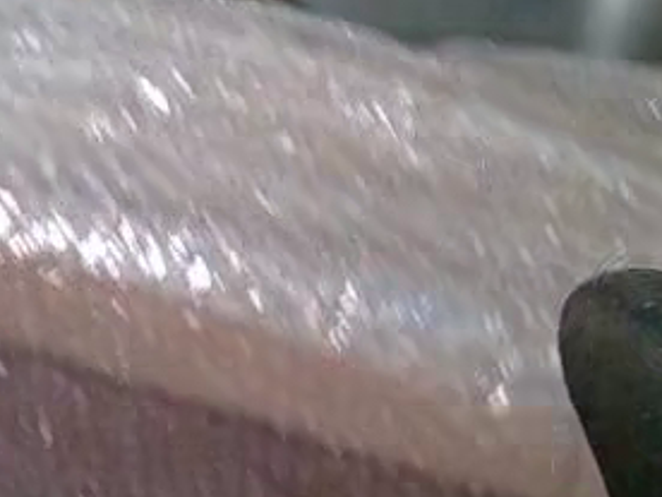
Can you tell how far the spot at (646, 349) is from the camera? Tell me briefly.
Somewhere near 9.3 cm.
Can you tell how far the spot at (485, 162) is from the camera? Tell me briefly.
Somewhere near 32.5 cm.
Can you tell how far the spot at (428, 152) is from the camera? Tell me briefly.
Somewhere near 32.9 cm.
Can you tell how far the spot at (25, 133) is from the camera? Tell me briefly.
Somewhere near 34.9 cm.
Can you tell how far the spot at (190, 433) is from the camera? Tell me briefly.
Somewhere near 35.7 cm.
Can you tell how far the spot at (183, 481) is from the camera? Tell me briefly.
Somewhere near 37.8 cm.
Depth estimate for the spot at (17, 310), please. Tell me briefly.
33.8 cm from the camera.
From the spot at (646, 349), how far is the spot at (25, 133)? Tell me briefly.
My estimate is 29.9 cm.
